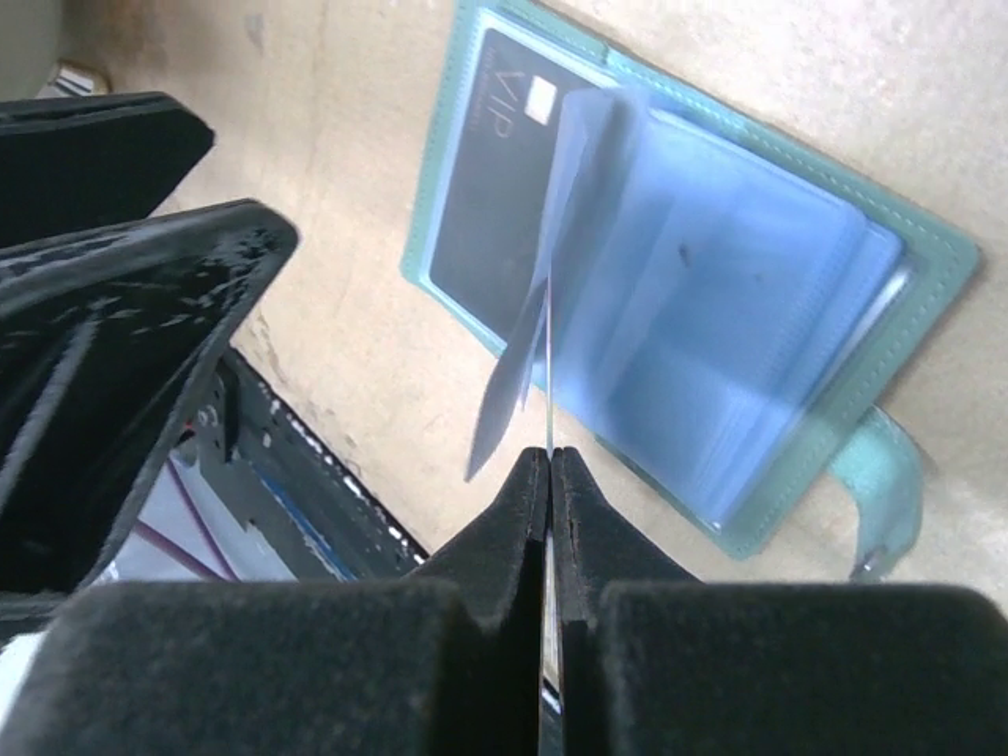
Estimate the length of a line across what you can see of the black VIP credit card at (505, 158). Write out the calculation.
Real size ≈ 8.3 cm
Edges: (458, 303), (540, 53)
Size in pixels = √((540 - 458)² + (303 - 53)²) = 263 px
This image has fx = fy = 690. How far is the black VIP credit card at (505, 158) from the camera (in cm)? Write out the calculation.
Depth = focal length · real size / size in pixels = 690 · 8.3 / 263 = 21.8 cm
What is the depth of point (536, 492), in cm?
11.4
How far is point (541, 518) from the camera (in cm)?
10.2
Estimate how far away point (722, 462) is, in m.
0.183
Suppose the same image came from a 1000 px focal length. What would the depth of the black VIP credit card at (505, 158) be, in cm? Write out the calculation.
Depth = focal length · real size / size in pixels = 1000 · 8.3 / 263 = 31.6 cm
